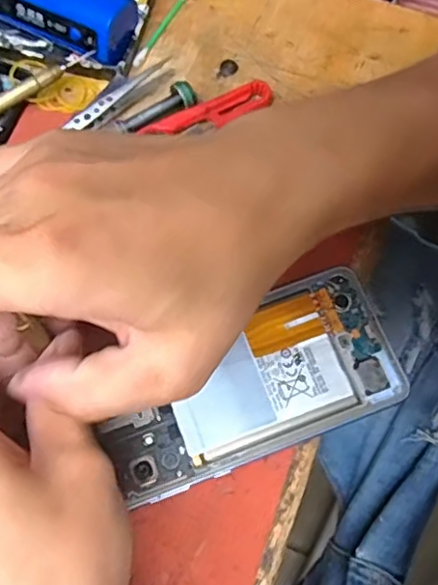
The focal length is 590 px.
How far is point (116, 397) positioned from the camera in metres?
0.197

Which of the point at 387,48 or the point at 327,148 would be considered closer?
the point at 327,148

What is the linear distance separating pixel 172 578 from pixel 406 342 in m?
0.248

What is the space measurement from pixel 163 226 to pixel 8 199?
0.049 meters

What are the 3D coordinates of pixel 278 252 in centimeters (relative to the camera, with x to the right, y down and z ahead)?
(2.0, -1.4, 20.1)

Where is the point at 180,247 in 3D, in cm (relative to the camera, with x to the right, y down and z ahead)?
(-1.2, -1.4, 18.5)

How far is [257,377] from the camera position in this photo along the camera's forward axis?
285 mm

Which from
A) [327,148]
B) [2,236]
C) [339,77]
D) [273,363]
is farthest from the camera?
[339,77]

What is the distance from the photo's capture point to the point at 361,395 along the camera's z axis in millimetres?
286

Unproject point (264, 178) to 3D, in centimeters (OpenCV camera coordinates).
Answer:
(1.6, -3.9, 20.3)

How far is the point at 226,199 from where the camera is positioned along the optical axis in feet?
0.637

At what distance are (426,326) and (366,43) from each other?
0.199 metres

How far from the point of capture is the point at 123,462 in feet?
0.896

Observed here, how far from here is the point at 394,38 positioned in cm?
36.5

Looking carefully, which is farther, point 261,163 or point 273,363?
point 273,363

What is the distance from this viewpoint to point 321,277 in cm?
30.3

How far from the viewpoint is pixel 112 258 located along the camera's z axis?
17.7 cm

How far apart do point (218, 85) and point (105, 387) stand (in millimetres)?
225

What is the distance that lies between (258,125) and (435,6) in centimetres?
27.1

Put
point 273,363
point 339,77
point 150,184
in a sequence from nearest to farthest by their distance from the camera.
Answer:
point 150,184 < point 273,363 < point 339,77

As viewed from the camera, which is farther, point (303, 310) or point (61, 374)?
point (303, 310)

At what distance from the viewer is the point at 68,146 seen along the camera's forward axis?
203mm

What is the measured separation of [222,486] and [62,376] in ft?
0.364
